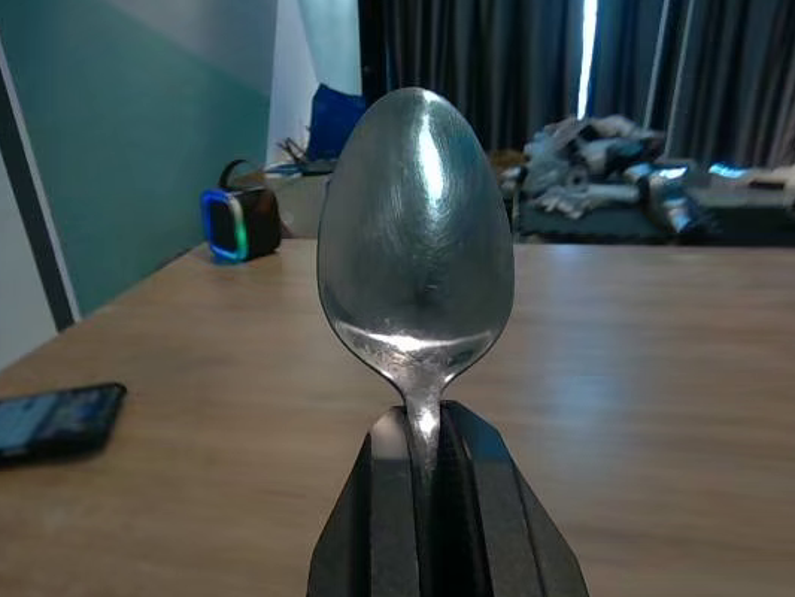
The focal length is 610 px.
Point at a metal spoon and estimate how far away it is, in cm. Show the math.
Location: (413, 242)
Opposite edges: (327, 316), (507, 316)
Size in pixels = 507 − 327 = 180 px
Actual size ≈ 3.9 cm
Depth = focal length × actual size / size in pixels = 610 × 3.9 / 180 = 13.2 cm
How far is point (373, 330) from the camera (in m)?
0.126
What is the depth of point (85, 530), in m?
0.301
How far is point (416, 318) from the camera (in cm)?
12.2
